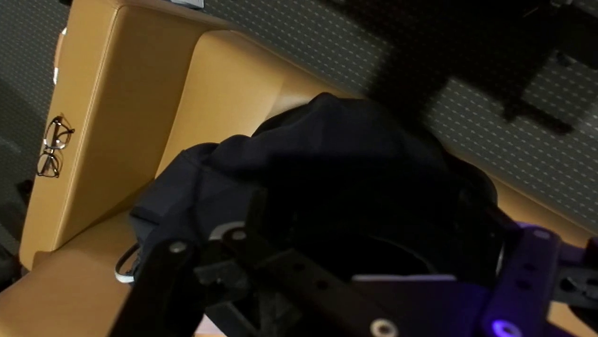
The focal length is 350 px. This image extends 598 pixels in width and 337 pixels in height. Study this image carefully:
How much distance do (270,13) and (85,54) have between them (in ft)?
2.420

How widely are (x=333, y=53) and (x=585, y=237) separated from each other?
87.2 cm

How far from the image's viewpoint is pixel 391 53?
1.141 meters

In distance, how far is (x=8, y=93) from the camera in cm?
171.3

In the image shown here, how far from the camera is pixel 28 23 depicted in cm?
156.9

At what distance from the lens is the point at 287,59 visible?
2.944 feet

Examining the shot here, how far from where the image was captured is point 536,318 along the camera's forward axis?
0.233 feet

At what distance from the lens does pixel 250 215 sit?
131mm

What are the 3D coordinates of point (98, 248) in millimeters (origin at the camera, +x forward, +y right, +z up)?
(814, -469, -187)

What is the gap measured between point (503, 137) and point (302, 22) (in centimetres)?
76.2

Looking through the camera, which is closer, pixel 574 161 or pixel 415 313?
pixel 415 313

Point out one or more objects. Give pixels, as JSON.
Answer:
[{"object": "dark cloth", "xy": [326, 128]}]

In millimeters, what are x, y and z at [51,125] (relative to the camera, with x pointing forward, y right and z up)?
(718, -511, 88)

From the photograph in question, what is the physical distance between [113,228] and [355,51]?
2.987 ft

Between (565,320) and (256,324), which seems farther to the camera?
(565,320)

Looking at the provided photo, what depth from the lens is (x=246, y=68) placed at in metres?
0.845

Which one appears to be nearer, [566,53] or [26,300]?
[26,300]

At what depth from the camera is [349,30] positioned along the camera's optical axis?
1163mm
